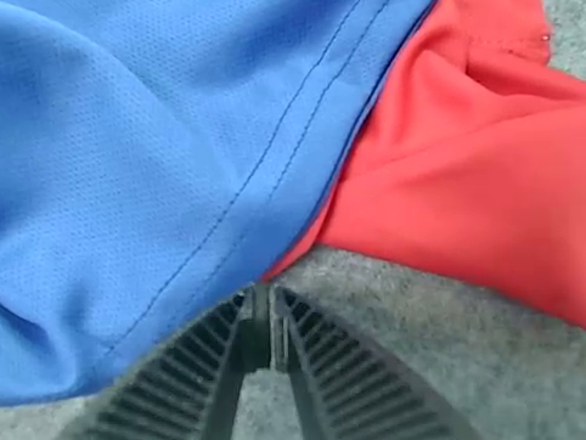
Estimate, in the real 3D scene, the distance from the spot at [530, 432] to the red shirt at [495, 193]. (in millimetres) A rough figure will do.
Answer:
66 mm
What's the distance to the red shirt at [495, 193] from the camera position in millimetres? A rough figure will do.
Answer:
137 mm
Give the 3D distance separating the spot at [265, 230] and the spot at [103, 297]. (in millimetres) A rough figure will do.
Answer:
43 mm
Give the depth of the spot at [58, 96] relative to the camera. (in millimetres) A rough figure will do.
Answer:
132 mm
What's the distance from my viewpoint to the spot at [426, 124] in millimetres? A rough figure will do.
Answer:
143 mm
